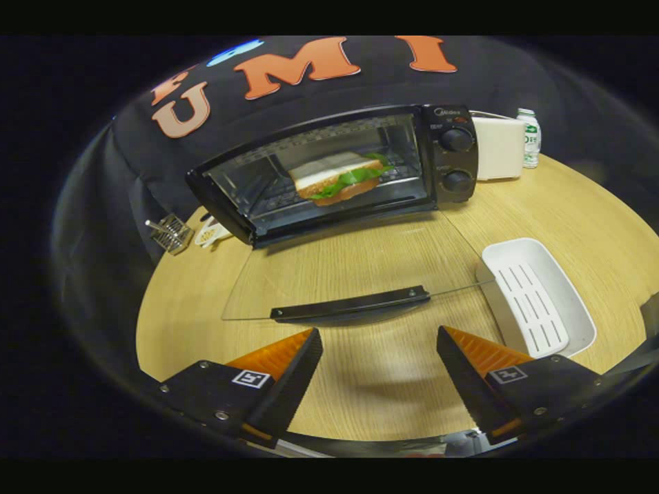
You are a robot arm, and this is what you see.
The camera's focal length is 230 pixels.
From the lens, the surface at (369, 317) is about 0.21 metres away.
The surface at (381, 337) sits 0.20 metres from the camera.
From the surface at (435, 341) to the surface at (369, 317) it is 0.07 metres.
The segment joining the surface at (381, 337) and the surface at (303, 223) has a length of 0.22 metres.
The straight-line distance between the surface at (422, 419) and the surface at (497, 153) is 0.43 metres.
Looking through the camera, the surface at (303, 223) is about 0.34 metres away.
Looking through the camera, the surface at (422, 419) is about 0.12 metres away.
